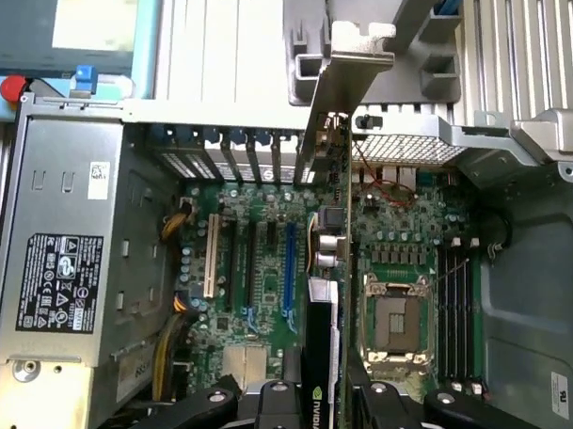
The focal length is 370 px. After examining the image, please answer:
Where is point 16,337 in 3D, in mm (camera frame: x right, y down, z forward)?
(-174, 79, 238)

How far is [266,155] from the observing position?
1.031 feet

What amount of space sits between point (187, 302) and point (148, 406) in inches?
4.33

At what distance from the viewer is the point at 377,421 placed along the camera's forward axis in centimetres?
8.1

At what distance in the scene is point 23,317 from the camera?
0.239 meters

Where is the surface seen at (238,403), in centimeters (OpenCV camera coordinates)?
(-1.3, 5.0, 9.8)

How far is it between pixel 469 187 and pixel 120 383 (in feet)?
1.276

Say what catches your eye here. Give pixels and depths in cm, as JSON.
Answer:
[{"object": "power supply", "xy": [76, 253], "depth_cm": 24.6}, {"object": "gpu", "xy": [322, 338], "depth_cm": 11.7}, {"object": "processor socket", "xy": [395, 319], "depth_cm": 38.5}]

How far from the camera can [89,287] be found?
24.3 centimetres

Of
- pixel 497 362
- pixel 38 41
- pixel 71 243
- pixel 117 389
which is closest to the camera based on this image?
pixel 71 243

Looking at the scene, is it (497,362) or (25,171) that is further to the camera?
(497,362)

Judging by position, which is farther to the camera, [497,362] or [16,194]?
[497,362]

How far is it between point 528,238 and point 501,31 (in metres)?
0.291

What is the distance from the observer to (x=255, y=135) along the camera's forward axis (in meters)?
0.288

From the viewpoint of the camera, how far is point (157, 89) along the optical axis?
1.447 feet

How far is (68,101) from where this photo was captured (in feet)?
0.861

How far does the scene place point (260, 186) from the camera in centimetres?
40.6
